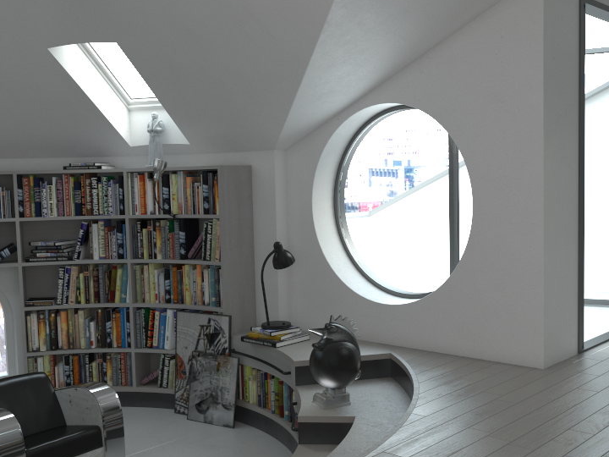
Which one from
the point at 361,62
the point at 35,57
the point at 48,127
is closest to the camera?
the point at 361,62

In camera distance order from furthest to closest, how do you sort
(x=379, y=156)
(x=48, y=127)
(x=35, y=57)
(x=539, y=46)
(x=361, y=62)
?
(x=379, y=156), (x=48, y=127), (x=35, y=57), (x=361, y=62), (x=539, y=46)

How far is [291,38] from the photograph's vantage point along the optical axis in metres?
4.54

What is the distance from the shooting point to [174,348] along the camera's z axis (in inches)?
255

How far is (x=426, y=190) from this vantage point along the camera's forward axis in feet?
82.7

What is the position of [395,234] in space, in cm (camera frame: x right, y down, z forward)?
(312, 22, 2558)

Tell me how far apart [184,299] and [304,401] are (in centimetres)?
199

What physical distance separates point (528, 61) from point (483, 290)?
59.0 inches

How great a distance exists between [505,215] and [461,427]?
166cm

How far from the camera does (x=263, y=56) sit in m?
4.83

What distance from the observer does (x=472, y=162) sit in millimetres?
4935

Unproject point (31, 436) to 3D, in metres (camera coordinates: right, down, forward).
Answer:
(-1.68, 1.28, 4.68)

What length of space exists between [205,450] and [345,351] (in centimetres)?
153

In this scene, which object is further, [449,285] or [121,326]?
[121,326]

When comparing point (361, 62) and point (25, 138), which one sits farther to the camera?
point (25, 138)

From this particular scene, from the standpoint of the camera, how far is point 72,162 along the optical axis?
6775 mm

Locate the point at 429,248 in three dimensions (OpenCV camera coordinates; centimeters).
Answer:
(421, 67, 2514)

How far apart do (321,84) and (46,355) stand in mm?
3415

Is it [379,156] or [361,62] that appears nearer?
[361,62]

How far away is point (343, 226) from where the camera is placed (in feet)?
75.5

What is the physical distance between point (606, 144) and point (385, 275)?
9.59 m

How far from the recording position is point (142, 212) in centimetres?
642

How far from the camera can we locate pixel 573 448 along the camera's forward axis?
3286 mm
